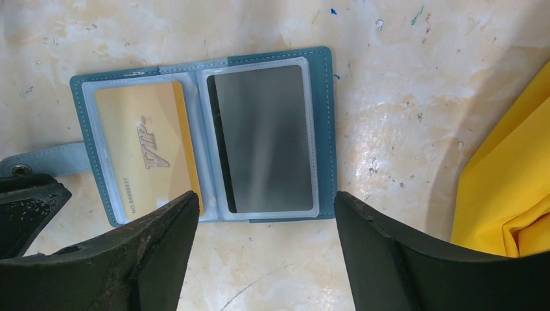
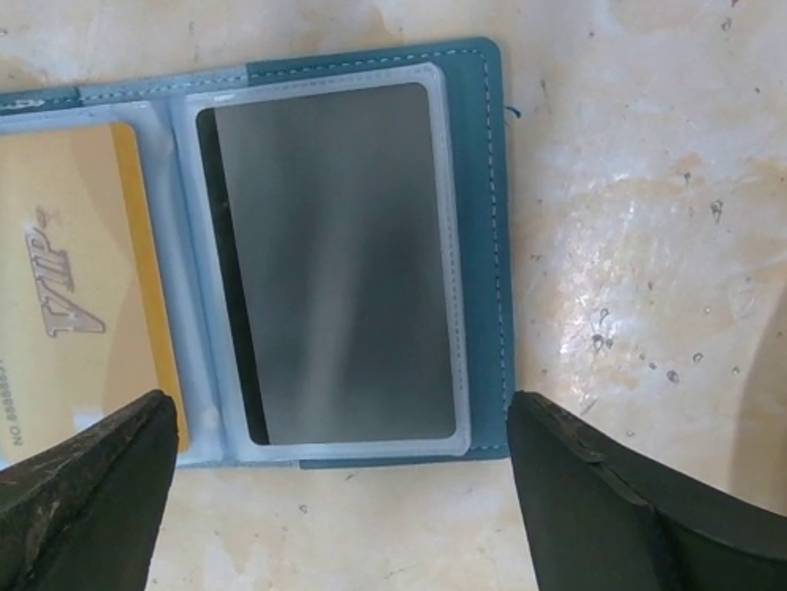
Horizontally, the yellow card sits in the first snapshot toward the left.
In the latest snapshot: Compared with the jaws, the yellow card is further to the left in the image.
